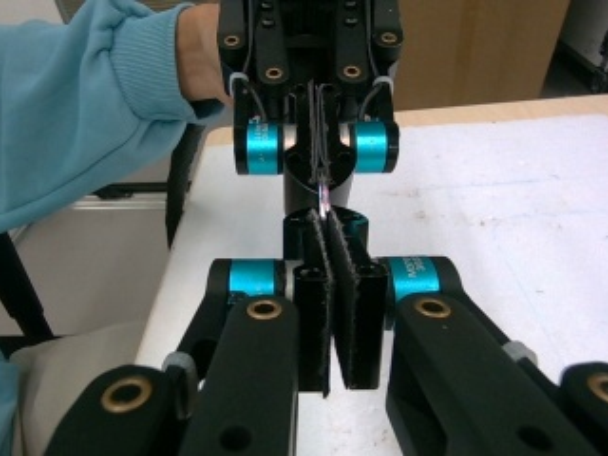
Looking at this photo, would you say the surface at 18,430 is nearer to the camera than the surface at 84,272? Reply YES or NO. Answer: YES
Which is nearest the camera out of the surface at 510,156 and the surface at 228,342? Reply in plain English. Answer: I'd say the surface at 228,342.
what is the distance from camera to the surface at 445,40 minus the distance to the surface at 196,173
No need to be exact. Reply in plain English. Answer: Approximately 126 cm.
